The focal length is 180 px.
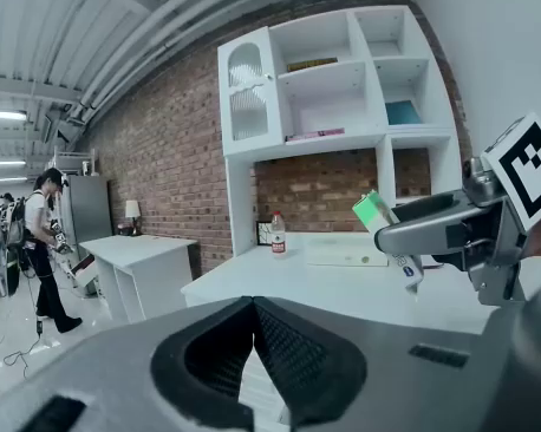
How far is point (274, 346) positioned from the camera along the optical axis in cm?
8.4

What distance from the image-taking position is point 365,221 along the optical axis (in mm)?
174

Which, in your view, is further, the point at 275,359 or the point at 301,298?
the point at 301,298

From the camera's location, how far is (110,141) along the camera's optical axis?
5.751 feet

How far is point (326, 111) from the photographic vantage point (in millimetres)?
861

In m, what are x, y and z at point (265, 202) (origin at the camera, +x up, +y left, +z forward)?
(0.086, 0.033, 1.120)

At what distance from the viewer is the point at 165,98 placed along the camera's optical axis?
131.2 cm

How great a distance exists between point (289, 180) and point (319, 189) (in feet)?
0.594

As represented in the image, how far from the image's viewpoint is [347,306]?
43.8 centimetres

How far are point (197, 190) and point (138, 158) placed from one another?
957 millimetres

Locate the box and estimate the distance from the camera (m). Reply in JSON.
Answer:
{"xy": [376, 210], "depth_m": 0.167}

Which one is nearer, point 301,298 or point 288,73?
point 301,298

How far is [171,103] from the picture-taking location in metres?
1.290

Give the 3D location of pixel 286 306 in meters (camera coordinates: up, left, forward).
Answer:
(-0.052, -0.010, 0.097)

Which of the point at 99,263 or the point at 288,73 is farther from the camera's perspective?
the point at 99,263

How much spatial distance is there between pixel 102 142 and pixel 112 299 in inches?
89.32

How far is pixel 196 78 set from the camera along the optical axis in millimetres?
1171

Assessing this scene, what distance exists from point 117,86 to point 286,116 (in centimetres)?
214.6
